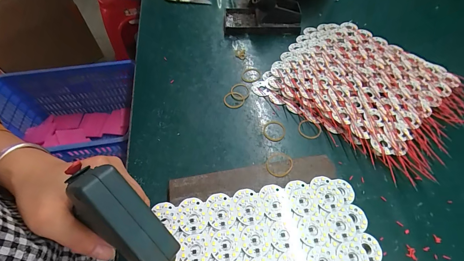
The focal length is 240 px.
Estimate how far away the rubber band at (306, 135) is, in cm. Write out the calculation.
Edges: (298, 125), (320, 134)
True size ≈ 3.5 cm
Size in the image = √((320 − 298)² + (134 − 125)²) = 24 px
Distance from the camera = focal length × true size / size in the image = 240 × 3.5 / 24 = 35.0 cm
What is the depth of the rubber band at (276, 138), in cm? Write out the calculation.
Edges: (262, 131), (285, 131)
True size ≈ 3.3 cm
Size in the image = 285 − 262 = 23 px
Distance from the camera = focal length × true size / size in the image = 240 × 3.3 / 23 = 34.4 cm
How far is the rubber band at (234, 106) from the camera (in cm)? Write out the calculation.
Edges: (223, 98), (246, 98)
True size ≈ 3.5 cm
Size in the image = 246 − 223 = 23 px
Distance from the camera = focal length × true size / size in the image = 240 × 3.5 / 23 = 36.5 cm
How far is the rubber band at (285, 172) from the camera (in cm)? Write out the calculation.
Edges: (265, 164), (293, 164)
True size ≈ 3.5 cm
Size in the image = 293 − 265 = 28 px
Distance from the camera = focal length × true size / size in the image = 240 × 3.5 / 28 = 30.0 cm
